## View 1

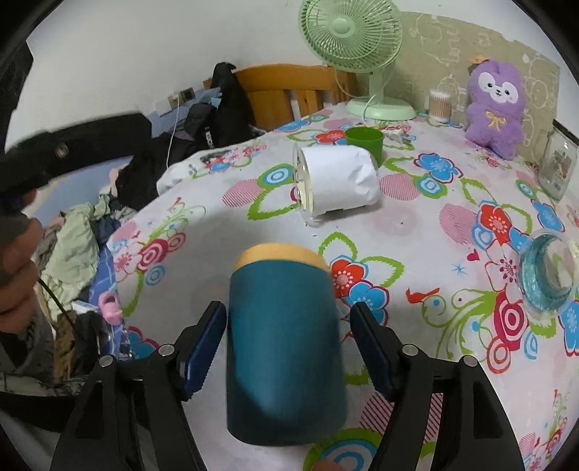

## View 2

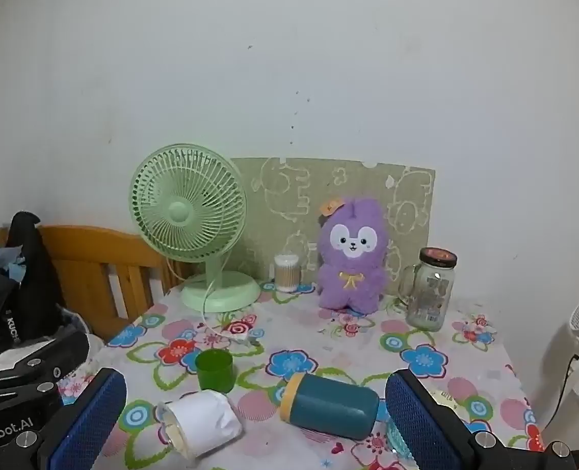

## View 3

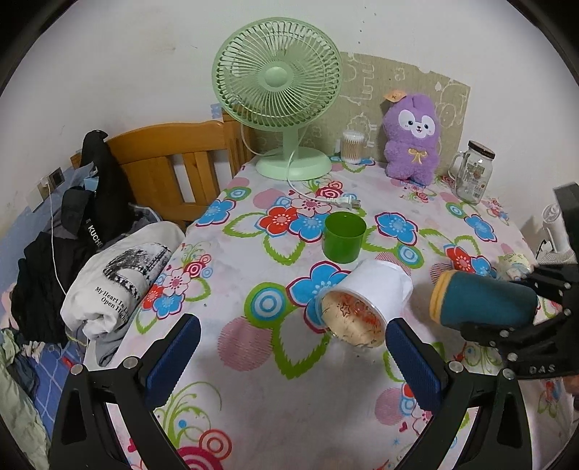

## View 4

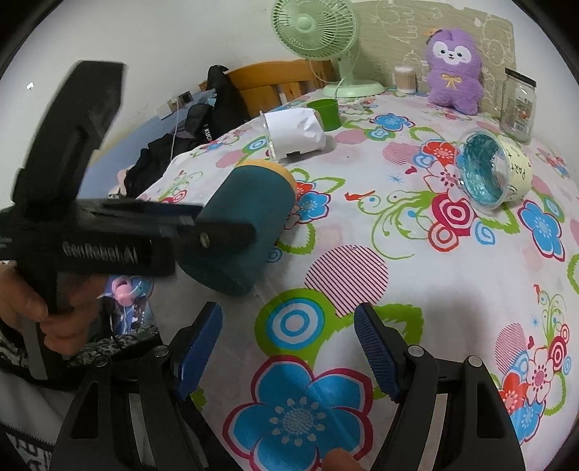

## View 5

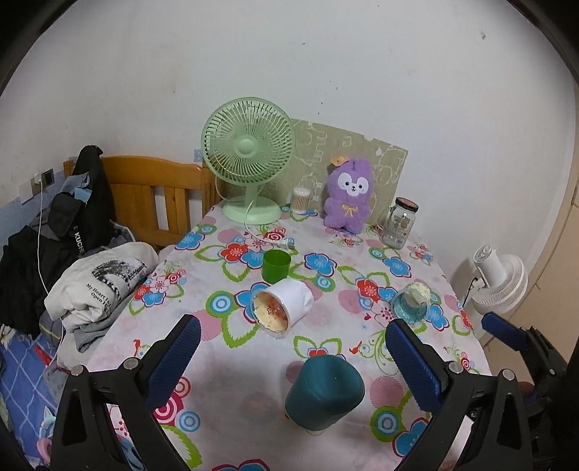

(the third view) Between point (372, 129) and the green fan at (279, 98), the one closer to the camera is the green fan at (279, 98).
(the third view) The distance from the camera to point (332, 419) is 6.0 inches.
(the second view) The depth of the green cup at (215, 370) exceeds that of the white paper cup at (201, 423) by 5.2 inches.
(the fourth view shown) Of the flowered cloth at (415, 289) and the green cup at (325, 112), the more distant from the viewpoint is the green cup.
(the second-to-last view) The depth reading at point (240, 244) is 5.5 inches.
